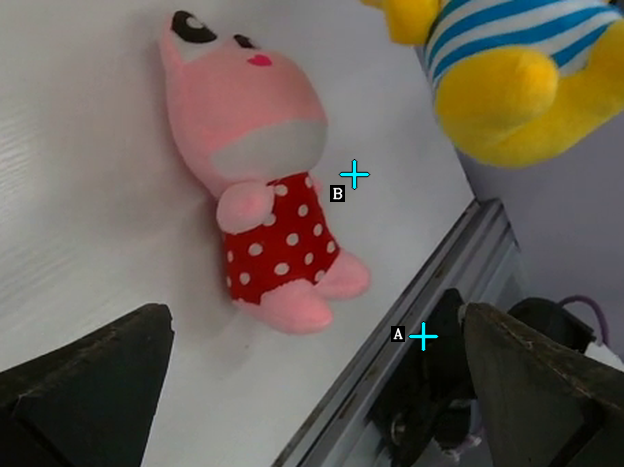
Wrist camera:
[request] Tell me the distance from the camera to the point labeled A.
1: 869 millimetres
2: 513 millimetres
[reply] 2
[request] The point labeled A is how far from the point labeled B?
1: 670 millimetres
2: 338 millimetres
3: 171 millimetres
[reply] 3
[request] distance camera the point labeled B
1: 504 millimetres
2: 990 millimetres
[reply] 1
